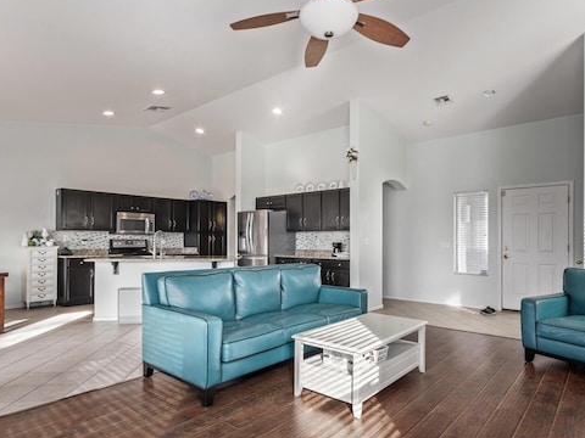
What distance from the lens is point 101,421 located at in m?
2.39

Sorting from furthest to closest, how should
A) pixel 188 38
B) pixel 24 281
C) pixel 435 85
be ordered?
pixel 24 281 > pixel 435 85 > pixel 188 38

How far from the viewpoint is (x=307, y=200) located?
22.7ft

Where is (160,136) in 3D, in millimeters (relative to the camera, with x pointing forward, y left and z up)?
(8376, 2850, 1768)

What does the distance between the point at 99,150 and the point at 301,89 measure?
14.0ft

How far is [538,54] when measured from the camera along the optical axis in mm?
4417

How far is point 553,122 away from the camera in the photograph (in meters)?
5.61

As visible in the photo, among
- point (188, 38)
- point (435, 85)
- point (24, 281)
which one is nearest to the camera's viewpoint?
point (188, 38)

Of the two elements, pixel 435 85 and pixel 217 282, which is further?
pixel 435 85

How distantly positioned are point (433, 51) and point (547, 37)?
1.19 m

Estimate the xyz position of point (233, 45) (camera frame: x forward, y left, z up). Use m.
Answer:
(4.52, 0.68, 2.01)

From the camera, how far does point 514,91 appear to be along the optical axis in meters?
5.14

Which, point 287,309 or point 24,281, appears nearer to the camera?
point 287,309

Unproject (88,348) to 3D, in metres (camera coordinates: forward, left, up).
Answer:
(4.00, 2.14, -1.37)

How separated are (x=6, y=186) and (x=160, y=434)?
242 inches

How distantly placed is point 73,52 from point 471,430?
5.10 metres

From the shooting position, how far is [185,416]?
2.44 metres

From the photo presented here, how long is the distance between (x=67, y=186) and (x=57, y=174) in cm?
26

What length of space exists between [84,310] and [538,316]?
6.23 metres

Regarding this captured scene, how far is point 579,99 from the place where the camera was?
5.05 meters

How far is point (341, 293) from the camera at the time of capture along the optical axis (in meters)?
4.04

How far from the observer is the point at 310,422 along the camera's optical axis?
2353 mm
